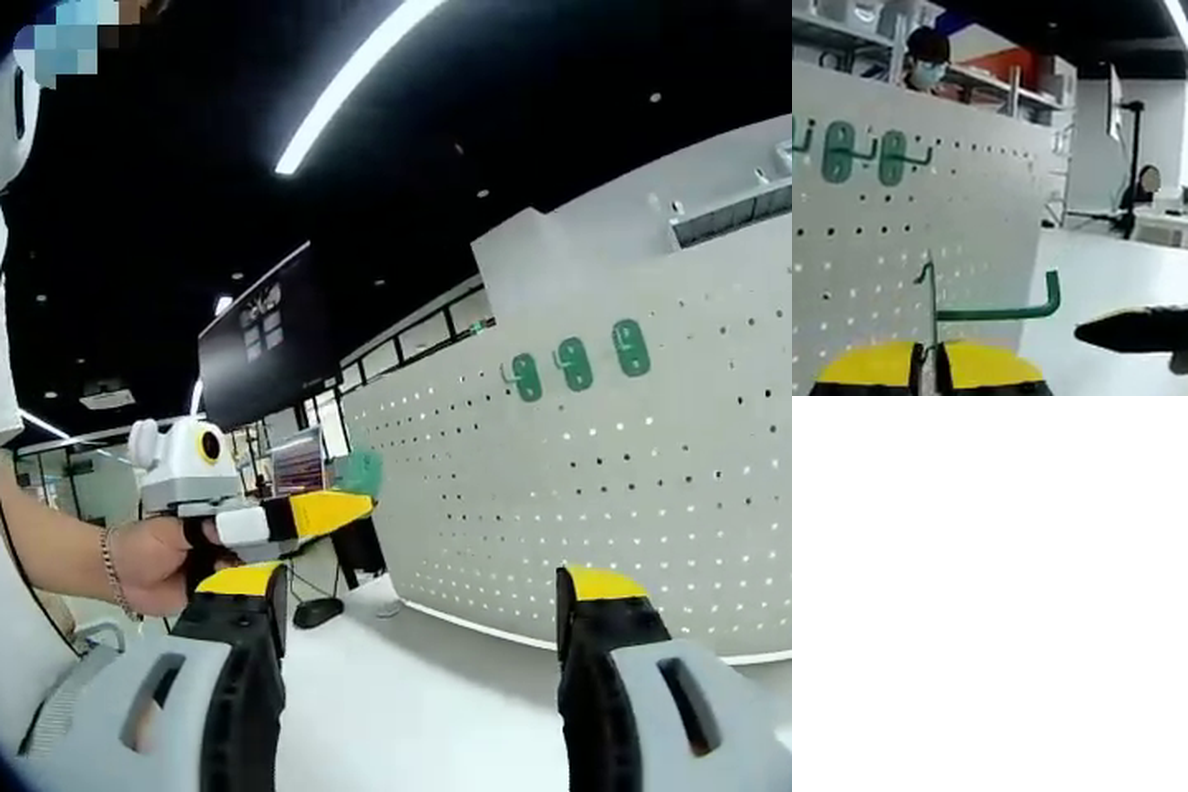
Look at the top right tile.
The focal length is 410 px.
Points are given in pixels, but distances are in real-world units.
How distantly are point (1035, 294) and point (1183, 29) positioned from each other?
12.547 feet

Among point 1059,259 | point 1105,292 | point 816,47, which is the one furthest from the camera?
point 816,47

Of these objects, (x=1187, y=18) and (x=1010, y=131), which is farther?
(x=1187, y=18)

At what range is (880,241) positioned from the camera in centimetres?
32.6

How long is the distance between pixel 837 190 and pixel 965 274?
189 mm

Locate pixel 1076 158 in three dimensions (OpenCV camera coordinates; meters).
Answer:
(1.159, -0.508, 5.399)

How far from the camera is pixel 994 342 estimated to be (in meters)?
0.508

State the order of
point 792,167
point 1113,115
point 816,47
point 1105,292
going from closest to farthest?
point 792,167, point 1105,292, point 1113,115, point 816,47

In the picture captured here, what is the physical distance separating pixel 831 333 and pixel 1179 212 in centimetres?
385.8

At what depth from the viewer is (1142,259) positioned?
156.9 cm

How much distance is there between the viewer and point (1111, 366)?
25.81 inches

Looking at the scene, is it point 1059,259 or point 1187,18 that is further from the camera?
point 1187,18

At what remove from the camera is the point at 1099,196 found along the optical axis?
520.8cm

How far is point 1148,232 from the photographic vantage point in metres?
3.504

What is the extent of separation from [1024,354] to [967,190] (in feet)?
1.305

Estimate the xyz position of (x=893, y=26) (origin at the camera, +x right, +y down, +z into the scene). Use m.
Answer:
(-0.657, -1.205, 2.653)

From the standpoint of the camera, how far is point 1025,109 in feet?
14.566

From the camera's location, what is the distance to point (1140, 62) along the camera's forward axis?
524.9cm

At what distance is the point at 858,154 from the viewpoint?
11.58 inches

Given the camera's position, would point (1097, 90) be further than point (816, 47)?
Yes

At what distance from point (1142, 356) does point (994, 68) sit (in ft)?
13.750

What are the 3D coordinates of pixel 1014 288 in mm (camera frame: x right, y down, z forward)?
(33, 116, 521)

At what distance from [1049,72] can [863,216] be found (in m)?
4.960
